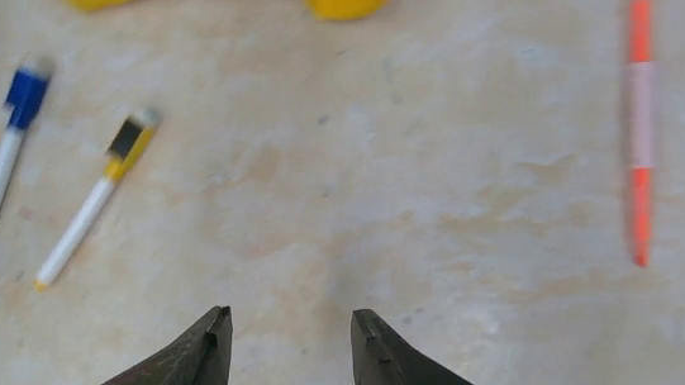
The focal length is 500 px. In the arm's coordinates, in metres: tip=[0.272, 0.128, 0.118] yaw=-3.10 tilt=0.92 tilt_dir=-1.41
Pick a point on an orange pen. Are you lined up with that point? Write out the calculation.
Orange pen: at (640, 117)
Going straight down, the gripper lands at: (326, 295)
Gap right in the picture ≈ 0.147 m
Gap up in the picture ≈ 0.085 m
Picture right, in the arm's axes = (cos(yaw), sin(yaw)) = (cos(-3.10), sin(-3.10)) = (-0.999, -0.042)
Picture up, in the arm's axes = (-sin(yaw), cos(yaw)) = (0.042, -0.999)
Move = gap right × picture right + gap up × picture up = 0.147 × (-0.999, -0.042) + 0.085 × (0.042, -0.999) = (-0.143, -0.091) m
New position = tip + move = (0.272, 0.128) + (-0.143, -0.091) = (0.129, 0.037) m
Distance to move = √((-0.143)² + (-0.091)²) = 0.169 m
Lined up (within 0.02 m)? 0.169 ≥ 0.02, so no
